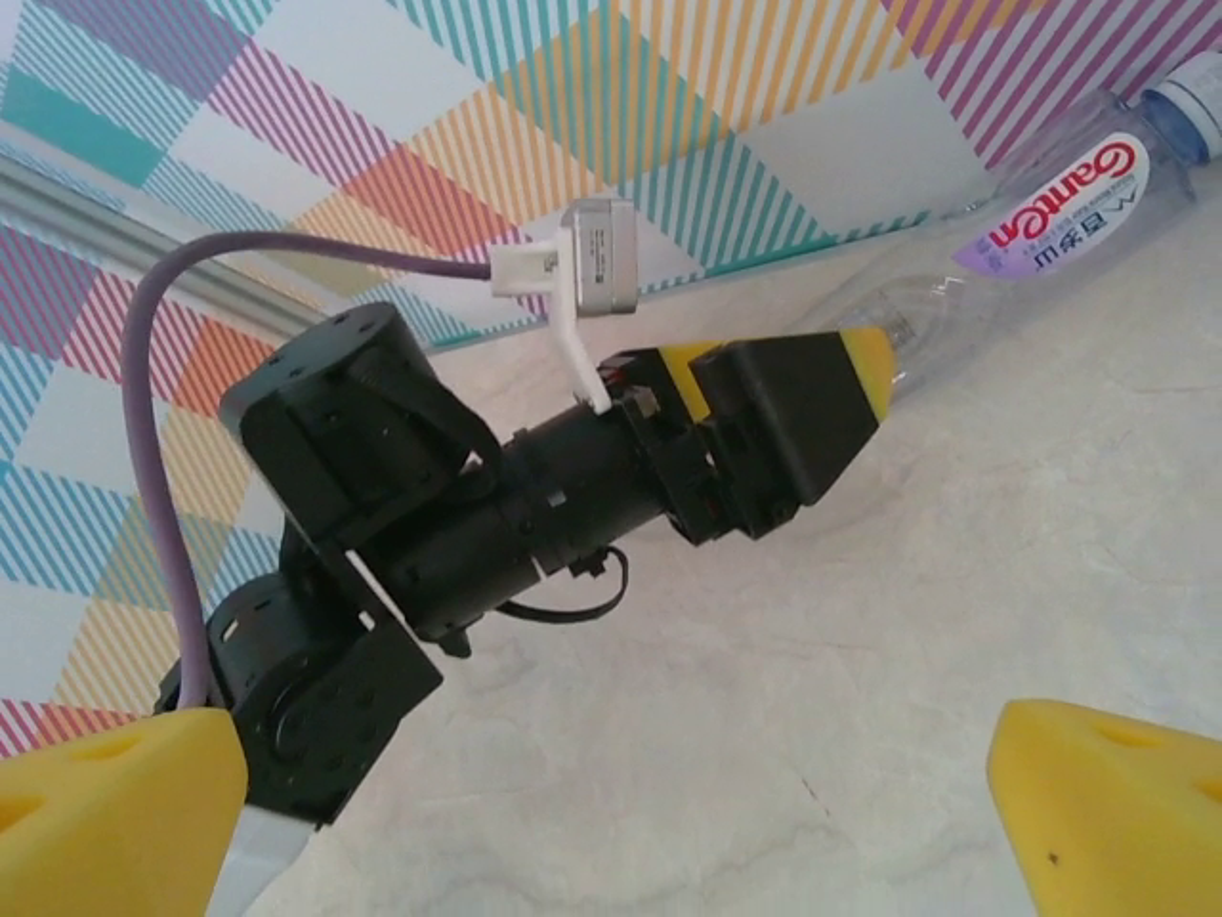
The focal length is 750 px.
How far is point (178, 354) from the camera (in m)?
0.662
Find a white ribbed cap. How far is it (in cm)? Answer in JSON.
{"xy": [1190, 86], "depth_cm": 25.9}
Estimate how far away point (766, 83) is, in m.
0.318
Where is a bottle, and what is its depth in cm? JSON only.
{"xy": [1093, 190], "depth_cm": 25.8}
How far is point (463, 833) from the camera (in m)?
0.436
